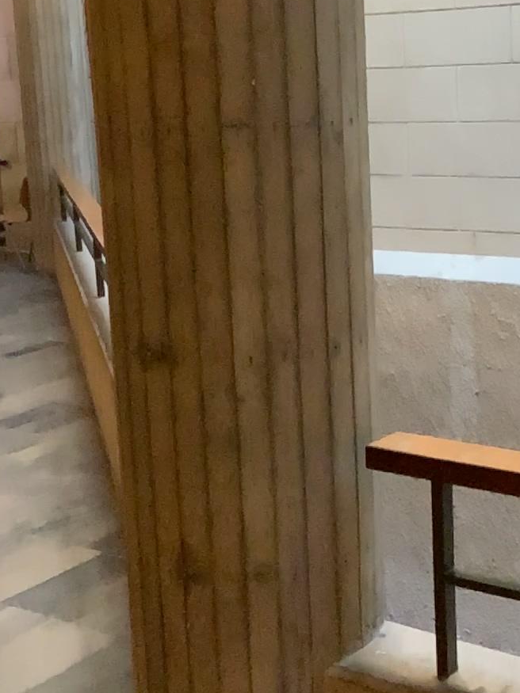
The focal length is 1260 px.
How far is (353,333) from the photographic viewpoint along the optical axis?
2.44m

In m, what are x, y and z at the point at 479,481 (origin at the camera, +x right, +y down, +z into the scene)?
(0.40, 0.25, 2.33)

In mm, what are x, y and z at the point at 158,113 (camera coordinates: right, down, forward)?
(-184, -421, 2273)

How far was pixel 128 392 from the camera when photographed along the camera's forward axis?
2406 millimetres

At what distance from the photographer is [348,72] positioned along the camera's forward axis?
2361 millimetres

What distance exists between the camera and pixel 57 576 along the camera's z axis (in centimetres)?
419

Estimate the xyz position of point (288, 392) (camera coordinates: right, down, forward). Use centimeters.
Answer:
(6, 9, 239)

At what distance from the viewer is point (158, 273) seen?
235 centimetres

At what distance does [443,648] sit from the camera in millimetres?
2453

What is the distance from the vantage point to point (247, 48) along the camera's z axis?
223 cm

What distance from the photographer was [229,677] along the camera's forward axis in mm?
2508

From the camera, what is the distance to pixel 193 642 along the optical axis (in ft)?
8.27
